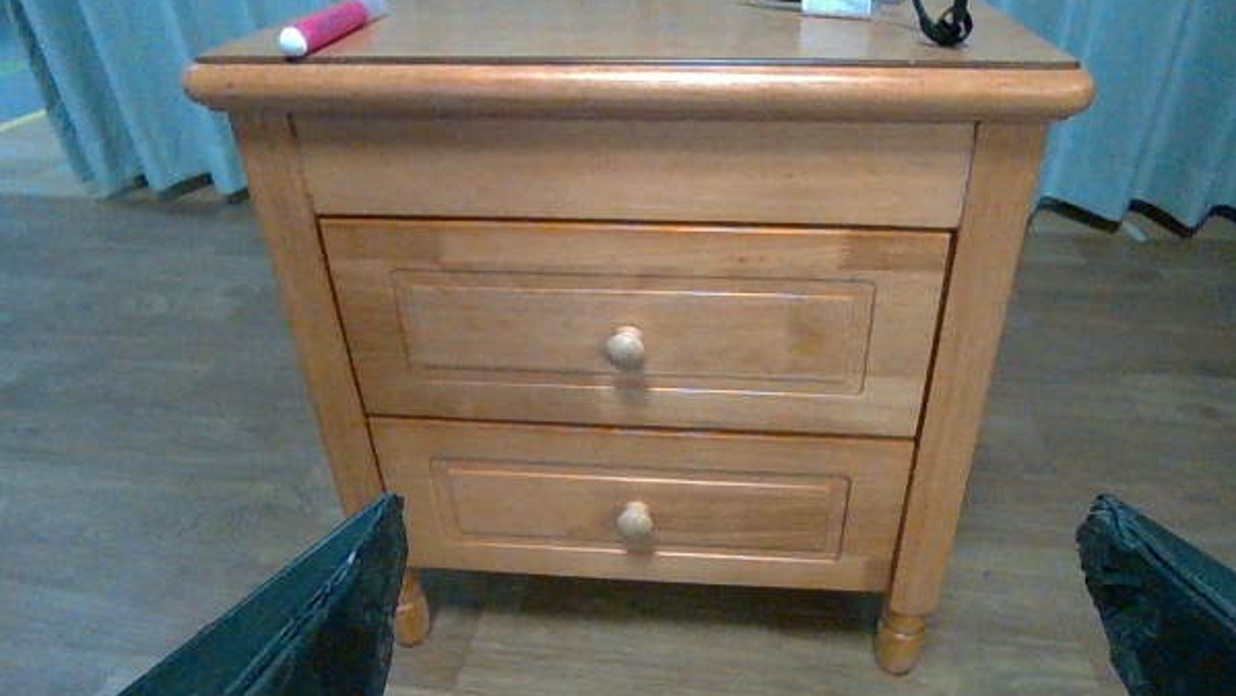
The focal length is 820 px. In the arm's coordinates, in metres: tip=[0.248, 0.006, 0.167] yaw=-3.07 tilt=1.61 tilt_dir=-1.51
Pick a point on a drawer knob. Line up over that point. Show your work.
Drawer knob: pixel (626, 350)
Spot straight below the gripper: below the image
Error right in the image ≈ -0.035 m
Error up in the image ≈ 0.362 m
Image right, in the arm's axes = (cos(yaw), sin(yaw)) = (cos(-3.07), sin(-3.07)) = (-0.997, -0.072)
Image up, in the arm's axes = (-sin(yaw), cos(yaw)) = (0.072, -0.997)
Move = error right × image right + error up × image up = -0.035 × (-0.997, -0.072) + 0.362 × (0.072, -0.997) = (0.061, -0.358) m
Goal = tip + move = (0.248, 0.006) + (0.061, -0.358) = (0.309, -0.352) m
Length of the move = √(0.061² + (-0.358)²) = 0.363 m
Lined up already (within 0.02 m)? 0.363 ≥ 0.02, so no
